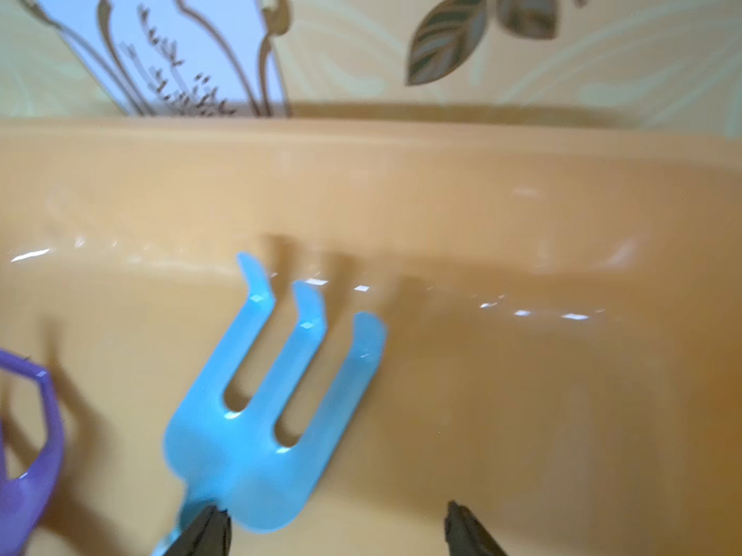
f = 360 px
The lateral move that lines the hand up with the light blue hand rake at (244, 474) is 3.3 centimetres to the left.
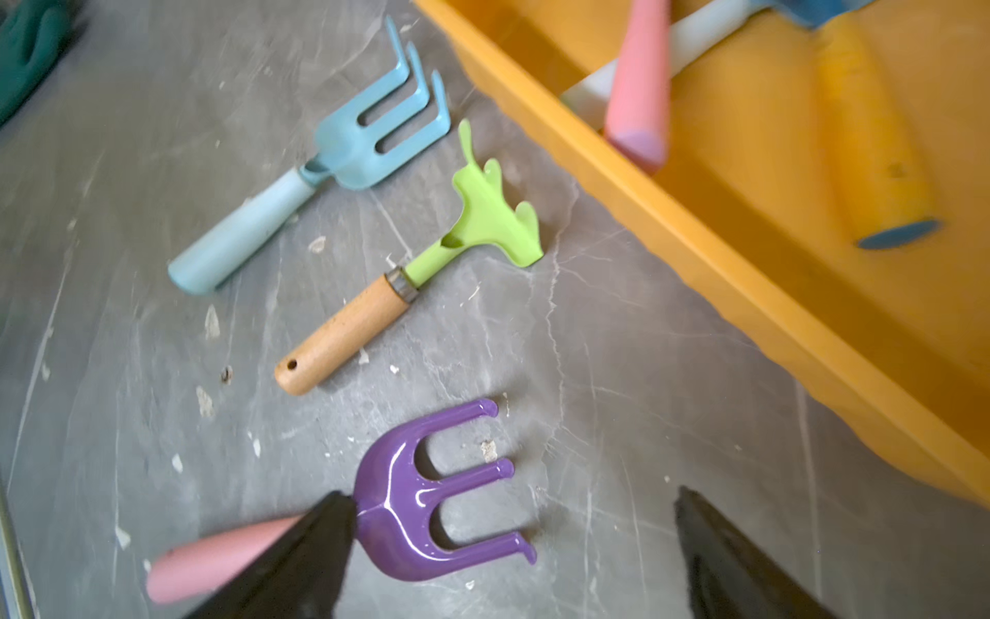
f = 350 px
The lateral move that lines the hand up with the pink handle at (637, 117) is 5.4 centimetres to the right.
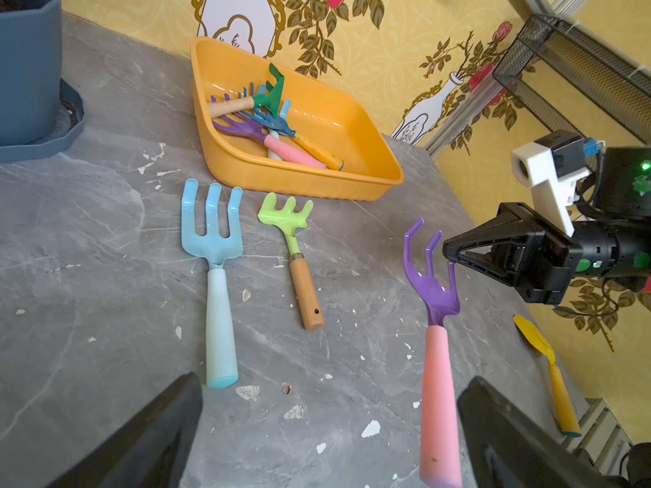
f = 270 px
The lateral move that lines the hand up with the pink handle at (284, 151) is 6.1 centimetres to the left.
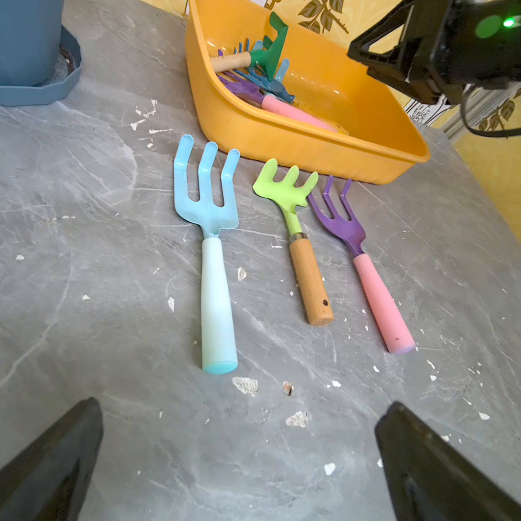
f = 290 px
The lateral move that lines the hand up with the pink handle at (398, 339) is 16.1 centimetres to the right.
